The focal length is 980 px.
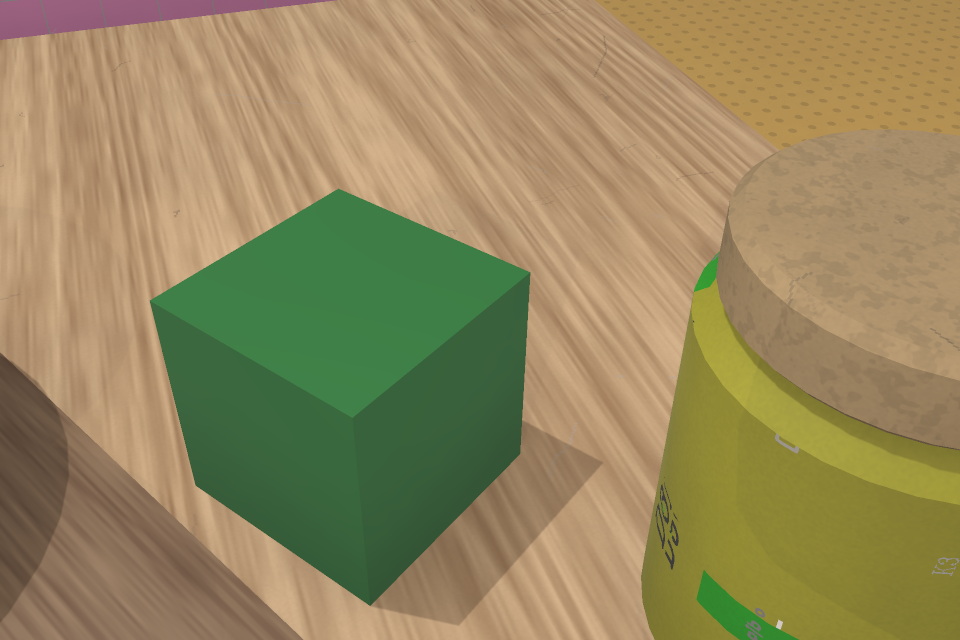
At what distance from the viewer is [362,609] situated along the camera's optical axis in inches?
7.96

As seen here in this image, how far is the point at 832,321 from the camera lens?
12.6 centimetres

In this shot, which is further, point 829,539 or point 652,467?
point 652,467

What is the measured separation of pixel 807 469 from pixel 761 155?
240mm

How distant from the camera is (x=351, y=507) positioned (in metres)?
0.19

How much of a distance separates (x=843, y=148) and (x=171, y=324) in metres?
0.13

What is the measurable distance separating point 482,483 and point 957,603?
109 millimetres

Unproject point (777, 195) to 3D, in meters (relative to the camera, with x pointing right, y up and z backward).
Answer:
(0.045, 0.019, -0.148)

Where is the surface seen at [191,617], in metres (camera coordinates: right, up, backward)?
(-0.059, -0.061, -0.200)

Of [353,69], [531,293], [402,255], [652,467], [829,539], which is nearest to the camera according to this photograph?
[829,539]

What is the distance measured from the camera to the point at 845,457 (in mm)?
132

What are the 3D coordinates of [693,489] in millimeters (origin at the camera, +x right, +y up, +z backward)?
(35, -28, -161)

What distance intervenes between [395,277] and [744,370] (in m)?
0.08

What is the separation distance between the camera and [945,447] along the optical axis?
127 mm

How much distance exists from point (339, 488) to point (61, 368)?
0.373 ft

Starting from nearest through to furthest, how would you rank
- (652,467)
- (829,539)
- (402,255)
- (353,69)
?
1. (829,539)
2. (402,255)
3. (652,467)
4. (353,69)

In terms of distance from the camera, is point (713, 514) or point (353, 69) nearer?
point (713, 514)

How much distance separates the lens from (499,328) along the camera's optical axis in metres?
0.20

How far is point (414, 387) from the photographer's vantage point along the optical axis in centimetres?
18.2

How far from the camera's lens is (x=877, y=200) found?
0.15 metres

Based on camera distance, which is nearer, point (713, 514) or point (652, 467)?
point (713, 514)

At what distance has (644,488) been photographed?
229 mm
